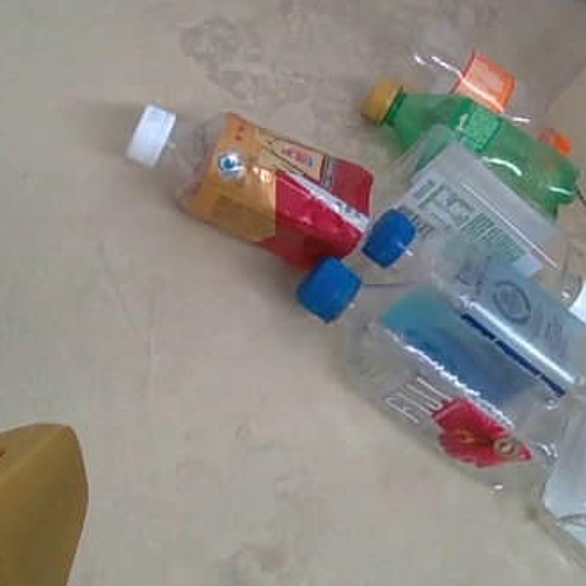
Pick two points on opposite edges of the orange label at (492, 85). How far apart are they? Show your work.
True span ≈ 4.0 cm
Edge pixels: (465, 71), (510, 95)
Span in the image = sqrt((510 - 465)^2 + (95 - 71)^2) = 51 px
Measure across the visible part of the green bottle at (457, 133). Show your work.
True span ≈ 15.9 cm
Edge pixels: (370, 94), (573, 186)
Span in the image = sqrt((573 - 370)^2 + (186 - 94)^2) = 223 px
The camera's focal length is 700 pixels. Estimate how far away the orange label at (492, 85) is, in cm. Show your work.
Depth = focal length * true span / span in the image = 700 * 4.0 / 51 = 54.9 cm
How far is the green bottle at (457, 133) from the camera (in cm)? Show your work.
Depth = focal length * true span / span in the image = 700 * 15.9 / 223 = 49.9 cm
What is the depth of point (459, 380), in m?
0.35
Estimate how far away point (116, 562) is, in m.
0.27
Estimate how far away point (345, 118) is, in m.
0.50
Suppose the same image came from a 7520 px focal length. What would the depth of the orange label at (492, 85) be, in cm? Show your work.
Depth = focal length * true span / span in the image = 7520 * 4.0 / 51 = 589.8 cm
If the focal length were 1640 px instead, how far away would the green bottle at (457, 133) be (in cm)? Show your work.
Depth = focal length * true span / span in the image = 1640 * 15.9 / 223 = 116.9 cm
